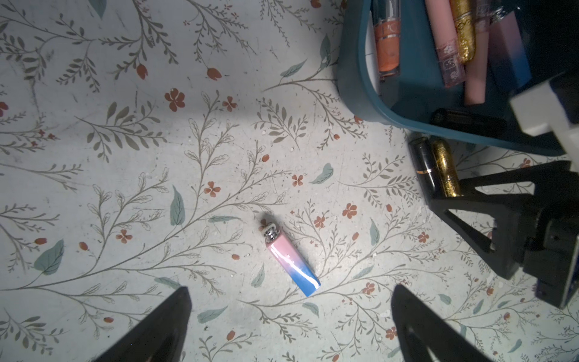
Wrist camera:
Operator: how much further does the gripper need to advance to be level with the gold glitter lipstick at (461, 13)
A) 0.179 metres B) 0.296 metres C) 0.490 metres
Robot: A
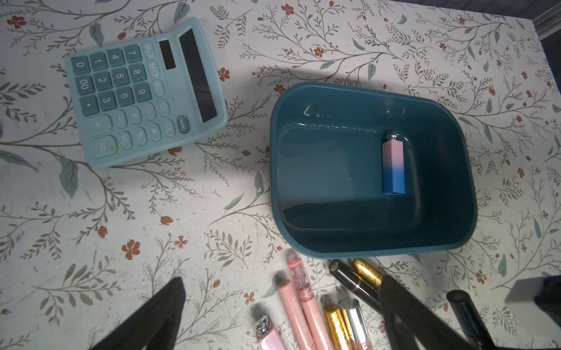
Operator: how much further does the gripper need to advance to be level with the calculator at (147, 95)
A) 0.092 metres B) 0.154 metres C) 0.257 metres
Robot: B
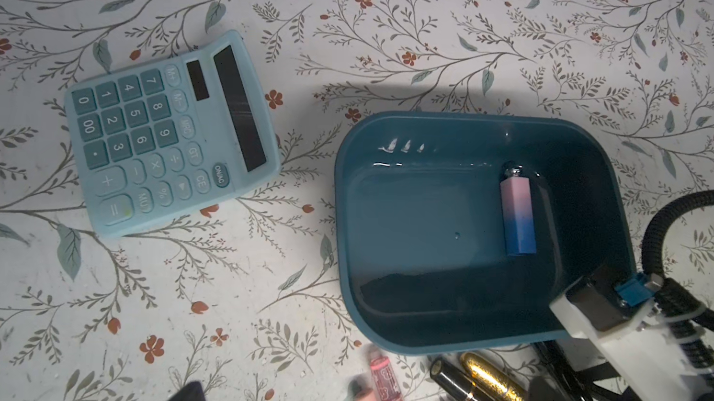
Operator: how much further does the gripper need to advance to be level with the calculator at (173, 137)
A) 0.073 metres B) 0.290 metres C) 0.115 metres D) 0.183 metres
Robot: D
